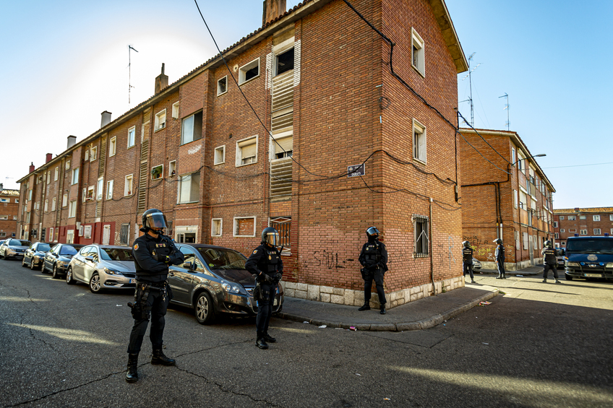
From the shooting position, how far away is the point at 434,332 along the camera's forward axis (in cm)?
616

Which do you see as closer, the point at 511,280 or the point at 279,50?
the point at 279,50

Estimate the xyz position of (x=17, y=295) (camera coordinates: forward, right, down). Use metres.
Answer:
(8.17, -7.47, 2.37)

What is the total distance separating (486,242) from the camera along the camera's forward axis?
22044 mm

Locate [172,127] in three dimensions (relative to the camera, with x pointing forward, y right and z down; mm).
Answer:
(16592, -6837, -3880)

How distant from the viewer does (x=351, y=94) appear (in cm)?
921

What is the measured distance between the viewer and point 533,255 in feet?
105

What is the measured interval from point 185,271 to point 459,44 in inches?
524

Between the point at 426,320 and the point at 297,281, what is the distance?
3.93m

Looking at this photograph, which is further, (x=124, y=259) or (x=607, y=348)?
(x=124, y=259)

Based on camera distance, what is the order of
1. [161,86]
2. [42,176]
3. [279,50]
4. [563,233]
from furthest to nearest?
[563,233]
[42,176]
[161,86]
[279,50]

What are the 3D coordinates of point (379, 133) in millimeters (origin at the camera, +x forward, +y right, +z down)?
(8509, 1866, -1806)

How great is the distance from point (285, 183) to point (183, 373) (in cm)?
754

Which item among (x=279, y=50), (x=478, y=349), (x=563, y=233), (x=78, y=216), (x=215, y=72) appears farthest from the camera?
(x=563, y=233)

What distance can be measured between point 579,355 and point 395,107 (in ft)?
22.2

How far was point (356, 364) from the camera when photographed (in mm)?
4243

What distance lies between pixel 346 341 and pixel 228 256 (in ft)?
11.3

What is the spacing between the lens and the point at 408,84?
32.6 feet

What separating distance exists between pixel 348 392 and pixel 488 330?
14.1 feet

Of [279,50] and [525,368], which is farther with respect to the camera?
[279,50]

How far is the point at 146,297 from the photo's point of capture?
378 centimetres

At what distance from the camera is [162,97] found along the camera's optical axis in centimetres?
1748

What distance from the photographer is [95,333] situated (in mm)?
5161
